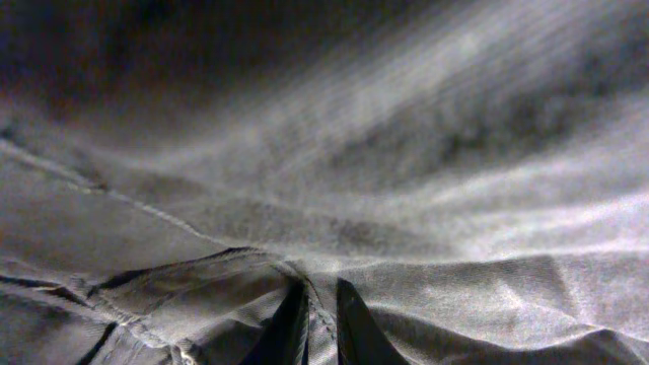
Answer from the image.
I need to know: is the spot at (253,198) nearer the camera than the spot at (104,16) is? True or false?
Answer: False
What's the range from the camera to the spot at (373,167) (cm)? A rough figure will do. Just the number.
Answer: 8
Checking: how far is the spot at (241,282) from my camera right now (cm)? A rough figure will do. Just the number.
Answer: 10
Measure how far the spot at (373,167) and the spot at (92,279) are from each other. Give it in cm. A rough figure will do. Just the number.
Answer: 8
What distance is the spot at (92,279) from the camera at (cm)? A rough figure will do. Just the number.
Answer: 9
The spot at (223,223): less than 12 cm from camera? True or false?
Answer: True
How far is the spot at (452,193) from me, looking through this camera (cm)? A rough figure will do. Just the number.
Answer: 9
